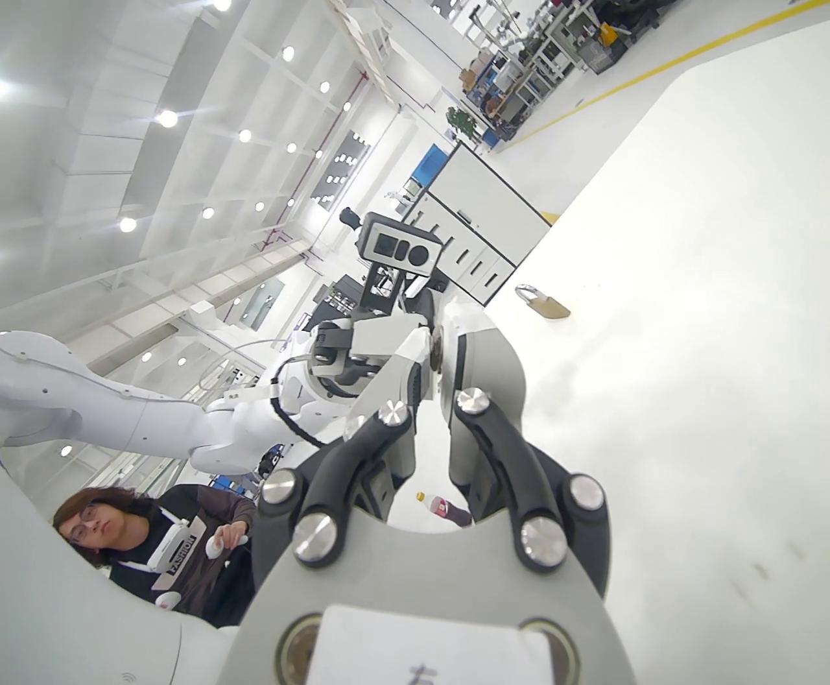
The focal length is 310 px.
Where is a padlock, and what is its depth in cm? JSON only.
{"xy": [537, 300], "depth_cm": 37.3}
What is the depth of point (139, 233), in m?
3.50
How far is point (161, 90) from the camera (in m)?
2.71
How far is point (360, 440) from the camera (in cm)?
7.8
